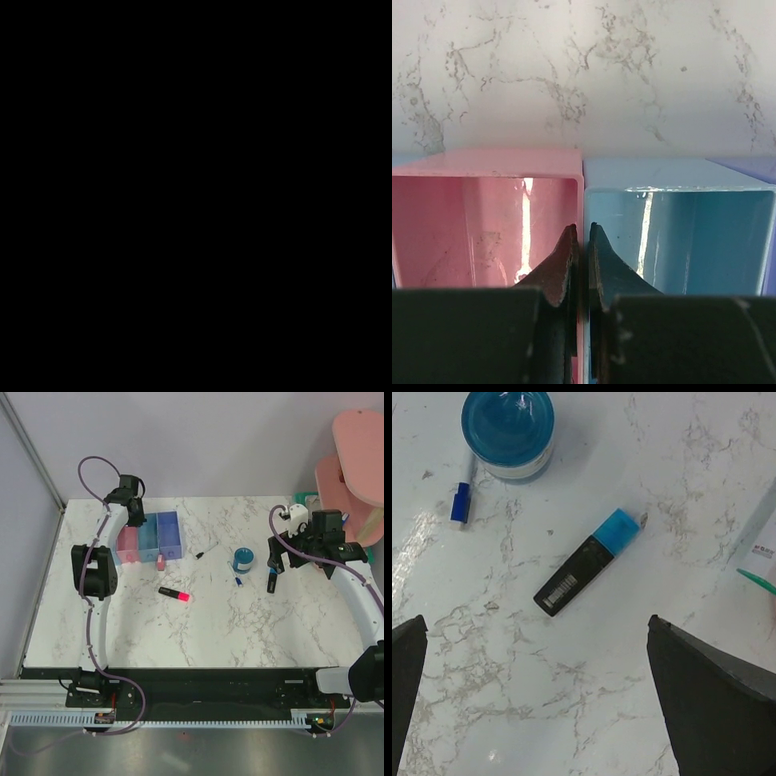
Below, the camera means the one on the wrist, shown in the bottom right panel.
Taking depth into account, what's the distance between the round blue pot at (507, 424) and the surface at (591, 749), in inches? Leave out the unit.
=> 10.9
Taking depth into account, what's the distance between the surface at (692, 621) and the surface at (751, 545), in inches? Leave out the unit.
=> 3.2
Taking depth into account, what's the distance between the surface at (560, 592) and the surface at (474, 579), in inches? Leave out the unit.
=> 3.0
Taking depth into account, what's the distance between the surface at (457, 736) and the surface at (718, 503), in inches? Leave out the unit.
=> 12.0
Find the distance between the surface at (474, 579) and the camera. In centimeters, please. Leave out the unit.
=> 33.5
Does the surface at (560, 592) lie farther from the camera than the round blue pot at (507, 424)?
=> Yes.
